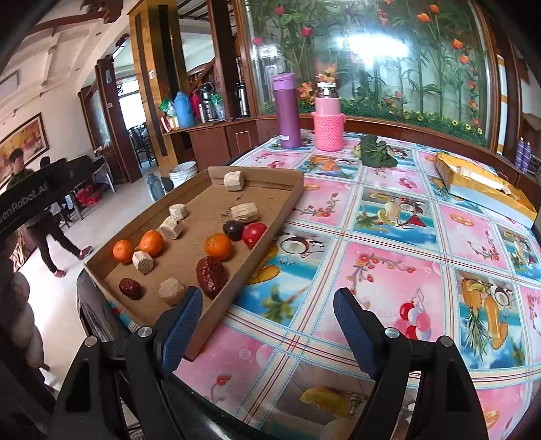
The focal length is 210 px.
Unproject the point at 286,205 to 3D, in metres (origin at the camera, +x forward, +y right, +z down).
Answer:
(0.266, 0.025, -0.036)

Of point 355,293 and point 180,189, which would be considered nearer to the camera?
point 355,293

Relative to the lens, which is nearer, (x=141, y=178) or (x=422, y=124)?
(x=422, y=124)

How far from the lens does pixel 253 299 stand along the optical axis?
192mm

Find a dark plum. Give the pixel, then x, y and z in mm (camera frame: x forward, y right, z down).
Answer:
[233,229], at (249, -41, -5)

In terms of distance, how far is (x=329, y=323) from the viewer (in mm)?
160

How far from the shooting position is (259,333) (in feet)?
0.531

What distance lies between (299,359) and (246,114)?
1764 millimetres

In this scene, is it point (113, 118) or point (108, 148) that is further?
point (108, 148)

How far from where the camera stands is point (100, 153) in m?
2.975

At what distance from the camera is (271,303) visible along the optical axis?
7.31 inches

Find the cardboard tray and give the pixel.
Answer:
(287, 190)

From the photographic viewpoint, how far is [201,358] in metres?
0.146

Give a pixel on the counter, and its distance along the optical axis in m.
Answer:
(389, 244), 0.224 m

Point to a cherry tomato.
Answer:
[254, 234]

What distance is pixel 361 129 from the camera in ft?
3.651

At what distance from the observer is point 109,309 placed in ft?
0.611

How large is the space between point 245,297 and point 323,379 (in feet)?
0.350

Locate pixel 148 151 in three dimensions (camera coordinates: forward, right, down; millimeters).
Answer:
(3659, -2530, -1749)

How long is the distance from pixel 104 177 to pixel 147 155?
3.629 feet

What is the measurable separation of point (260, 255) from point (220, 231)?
84 mm
